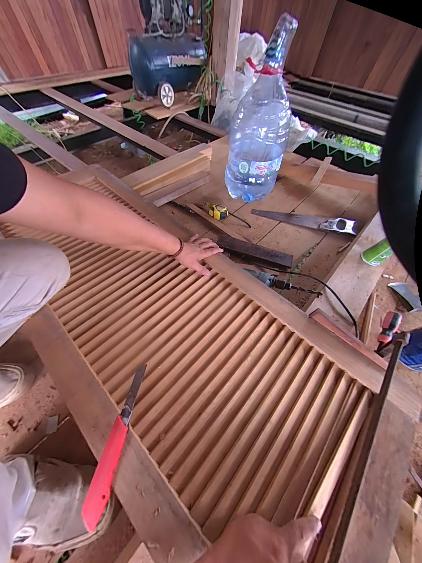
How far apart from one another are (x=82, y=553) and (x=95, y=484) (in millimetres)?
214

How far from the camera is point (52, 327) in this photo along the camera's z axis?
0.417 meters

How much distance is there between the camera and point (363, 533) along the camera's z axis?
276 mm

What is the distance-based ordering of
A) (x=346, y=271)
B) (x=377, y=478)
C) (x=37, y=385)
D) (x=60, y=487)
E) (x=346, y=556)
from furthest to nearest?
(x=346, y=271), (x=37, y=385), (x=60, y=487), (x=377, y=478), (x=346, y=556)

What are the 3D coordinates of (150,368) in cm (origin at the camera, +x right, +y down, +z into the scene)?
(-13.1, 19.0, 39.3)

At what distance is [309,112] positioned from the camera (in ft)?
5.823

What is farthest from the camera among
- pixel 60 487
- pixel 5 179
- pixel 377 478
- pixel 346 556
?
pixel 60 487

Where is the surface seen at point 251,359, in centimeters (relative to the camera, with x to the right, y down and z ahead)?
(9.2, 17.9, 41.4)

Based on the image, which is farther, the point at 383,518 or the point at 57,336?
the point at 57,336

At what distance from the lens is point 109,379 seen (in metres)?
0.382

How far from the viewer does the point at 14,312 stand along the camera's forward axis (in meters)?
0.349

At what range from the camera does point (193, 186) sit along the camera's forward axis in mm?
912

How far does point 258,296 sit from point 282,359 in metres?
0.164

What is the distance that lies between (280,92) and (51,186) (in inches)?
32.03

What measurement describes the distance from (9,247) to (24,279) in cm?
6.5

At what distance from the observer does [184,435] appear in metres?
0.336

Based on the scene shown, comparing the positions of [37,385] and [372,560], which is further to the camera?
[37,385]

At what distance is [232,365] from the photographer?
40.6 centimetres

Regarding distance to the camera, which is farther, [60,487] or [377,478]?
[60,487]

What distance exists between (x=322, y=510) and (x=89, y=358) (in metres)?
0.499

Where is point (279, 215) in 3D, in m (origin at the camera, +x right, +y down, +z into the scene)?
(0.326, -0.315, 0.867)

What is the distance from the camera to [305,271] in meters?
0.700

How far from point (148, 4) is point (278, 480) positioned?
2371 mm
